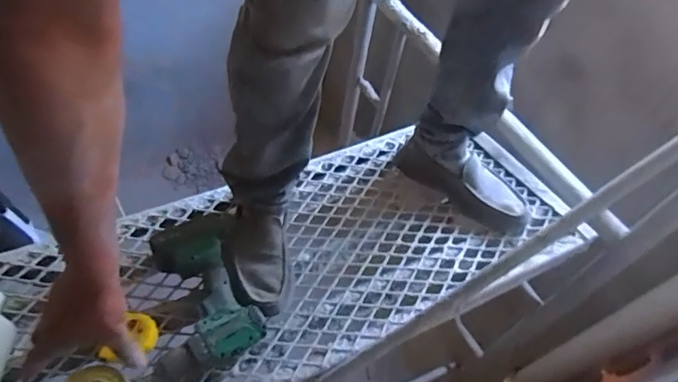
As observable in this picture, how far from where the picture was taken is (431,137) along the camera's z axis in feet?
2.805

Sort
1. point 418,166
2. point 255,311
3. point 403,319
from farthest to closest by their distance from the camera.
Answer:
point 418,166 > point 403,319 > point 255,311

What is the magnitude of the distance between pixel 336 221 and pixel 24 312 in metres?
0.528

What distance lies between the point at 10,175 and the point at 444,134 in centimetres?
99.8

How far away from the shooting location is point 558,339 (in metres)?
1.584

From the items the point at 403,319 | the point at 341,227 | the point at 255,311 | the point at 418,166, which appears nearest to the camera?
the point at 255,311

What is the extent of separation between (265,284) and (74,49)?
0.489 m

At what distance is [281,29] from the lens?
1.592 ft

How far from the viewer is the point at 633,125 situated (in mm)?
1379

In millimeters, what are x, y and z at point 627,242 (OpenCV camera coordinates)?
(501, 94, 873)

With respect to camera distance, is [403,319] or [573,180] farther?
[573,180]

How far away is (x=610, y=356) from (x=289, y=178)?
5.225 ft

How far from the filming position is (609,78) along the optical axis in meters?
1.402

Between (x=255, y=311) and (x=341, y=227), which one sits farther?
(x=341, y=227)

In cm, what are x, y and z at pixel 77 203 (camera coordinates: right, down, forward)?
(-19.8, 1.0, 33.5)

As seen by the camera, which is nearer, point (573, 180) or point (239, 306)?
point (239, 306)

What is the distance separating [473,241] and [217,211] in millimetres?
461

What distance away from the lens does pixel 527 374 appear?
1943 millimetres

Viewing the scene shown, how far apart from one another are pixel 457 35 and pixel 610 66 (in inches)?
35.55

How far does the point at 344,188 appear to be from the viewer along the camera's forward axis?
91.6 centimetres

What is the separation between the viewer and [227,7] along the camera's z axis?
2.217m

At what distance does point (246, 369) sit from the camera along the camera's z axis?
2.171 ft

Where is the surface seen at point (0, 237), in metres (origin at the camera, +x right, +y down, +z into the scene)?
(-0.803, 0.110, 1.026)
